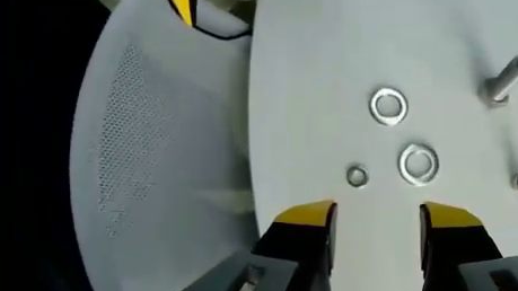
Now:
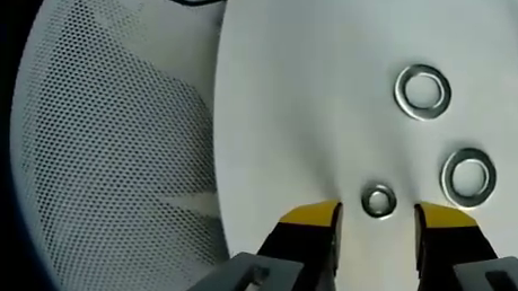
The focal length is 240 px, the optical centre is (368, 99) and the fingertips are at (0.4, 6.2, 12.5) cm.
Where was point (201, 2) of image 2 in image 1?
[231, 37]
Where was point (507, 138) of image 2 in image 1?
[453, 140]
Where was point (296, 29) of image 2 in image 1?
[304, 65]
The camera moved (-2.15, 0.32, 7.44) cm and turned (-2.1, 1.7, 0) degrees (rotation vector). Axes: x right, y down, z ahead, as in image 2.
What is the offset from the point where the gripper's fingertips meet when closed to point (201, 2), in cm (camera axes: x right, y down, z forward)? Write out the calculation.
In image 1: (231, 37)
Lens distortion: too large to triangulate
Estimated depth ≈ 15.8 cm
Right of the camera ≈ -14.5 cm
Down from the camera ≈ -8.4 cm
From the fingertips = (right, down, depth) − fingertips = (-14.5, -8.4, 15.8) − (0.4, 6.2, 12.5) = (-14.9, -14.6, 3.3) cm
Between the fingers? no
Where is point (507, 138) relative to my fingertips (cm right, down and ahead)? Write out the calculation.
In image 1: (453, 140)
Lens distortion: too large to triangulate
Estimated depth ≈ 13.1 cm
Right of the camera ≈ 8.7 cm
Down from the camera ≈ 2.4 cm
From the fingertips = (right, down, depth) − fingertips = (8.7, 2.4, 13.1) − (0.4, 6.2, 12.5) = (8.3, -3.8, 0.6) cm
Between the fingers? no
